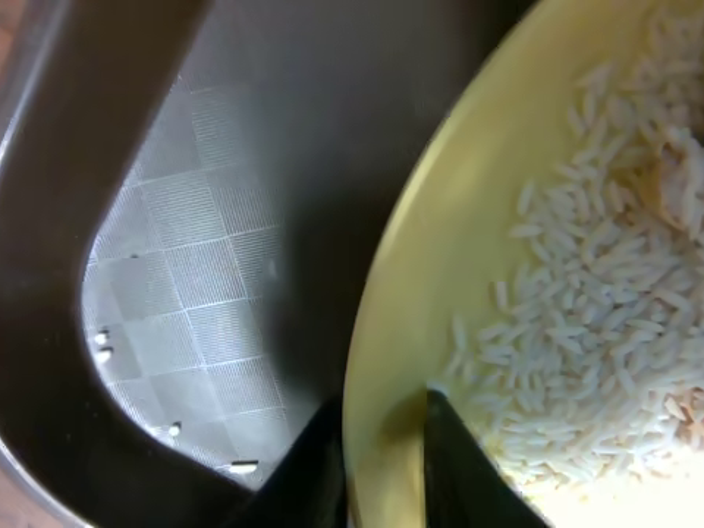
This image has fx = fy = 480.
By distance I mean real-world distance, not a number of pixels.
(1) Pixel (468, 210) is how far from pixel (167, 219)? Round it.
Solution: About 0.05m
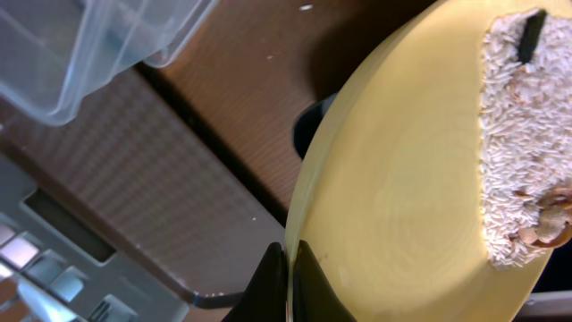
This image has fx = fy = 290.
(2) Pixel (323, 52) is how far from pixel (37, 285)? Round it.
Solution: About 0.48m
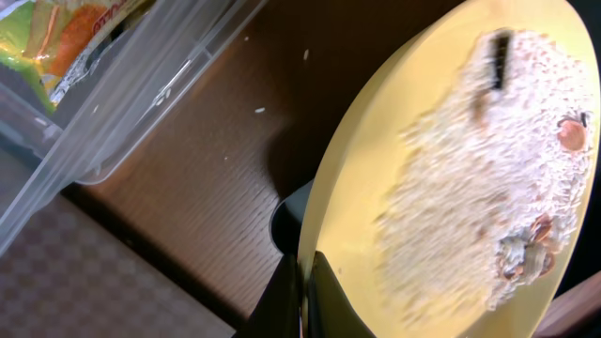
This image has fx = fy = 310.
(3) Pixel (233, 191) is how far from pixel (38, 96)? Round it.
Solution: About 0.13m
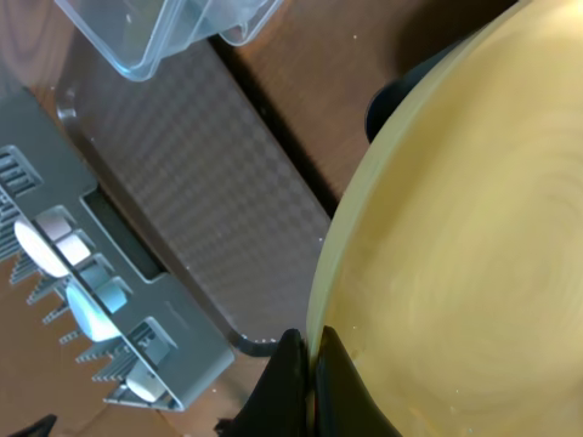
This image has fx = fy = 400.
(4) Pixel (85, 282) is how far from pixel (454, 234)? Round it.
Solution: About 0.51m
